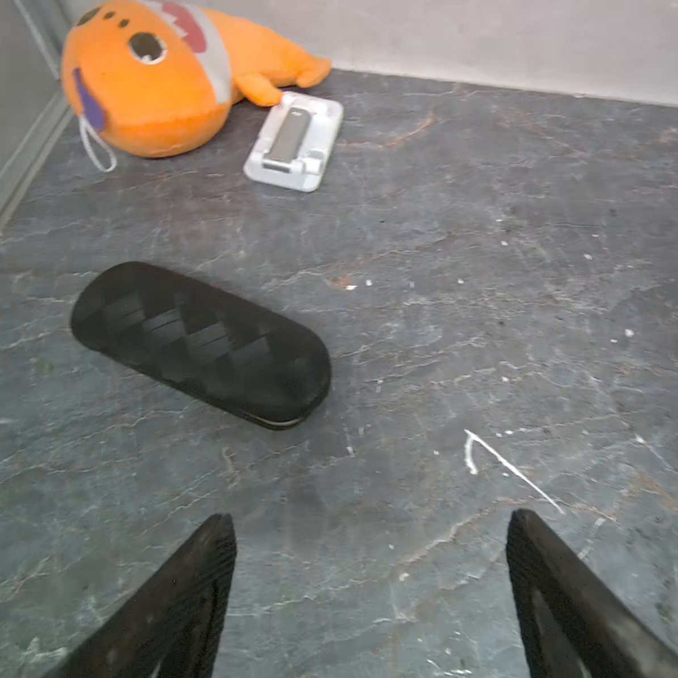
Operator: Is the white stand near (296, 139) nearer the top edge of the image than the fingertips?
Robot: yep
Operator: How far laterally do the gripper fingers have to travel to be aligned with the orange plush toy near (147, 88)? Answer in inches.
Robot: left 6.1
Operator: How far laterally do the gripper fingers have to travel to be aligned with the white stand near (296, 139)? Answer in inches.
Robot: left 2.5
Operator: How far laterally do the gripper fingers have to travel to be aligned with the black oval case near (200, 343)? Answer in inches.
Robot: left 3.8
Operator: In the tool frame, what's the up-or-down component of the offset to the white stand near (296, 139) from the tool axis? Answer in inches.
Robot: up 2.9
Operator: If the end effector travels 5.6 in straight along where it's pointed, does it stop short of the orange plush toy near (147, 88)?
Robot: yep
